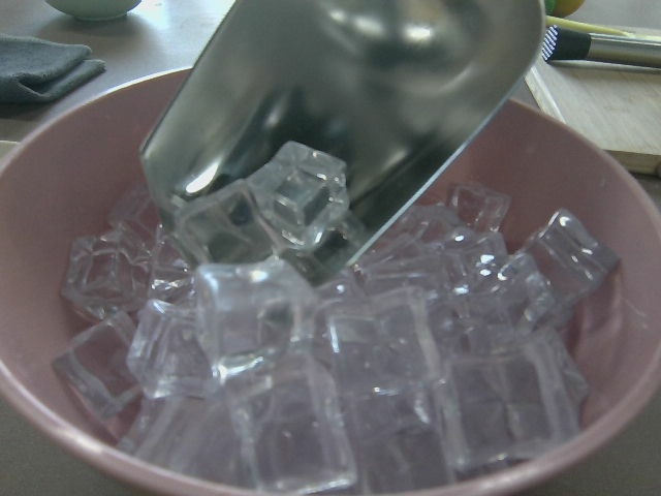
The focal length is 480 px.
object width the ice at column 255, row 307: 2.5 centimeters
